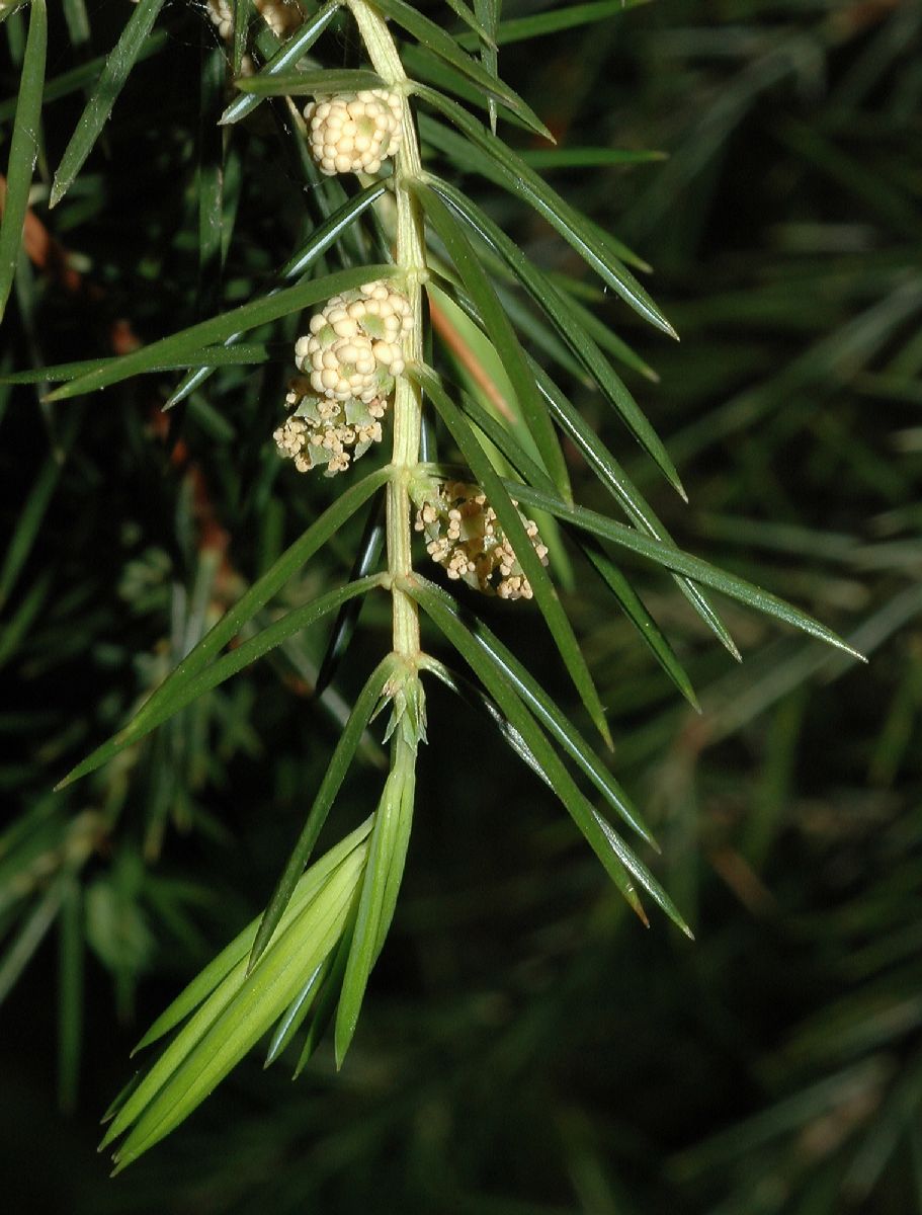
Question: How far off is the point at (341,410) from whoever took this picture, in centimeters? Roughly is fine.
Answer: Approximately 7 centimeters.

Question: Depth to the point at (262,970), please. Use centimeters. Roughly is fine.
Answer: Depth: 7 centimeters.

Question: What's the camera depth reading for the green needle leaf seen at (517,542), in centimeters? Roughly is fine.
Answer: 7 centimeters from the camera.

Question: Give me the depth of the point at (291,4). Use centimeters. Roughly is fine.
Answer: About 8 centimeters.

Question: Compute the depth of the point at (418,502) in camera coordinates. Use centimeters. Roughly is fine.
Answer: Approximately 8 centimeters.

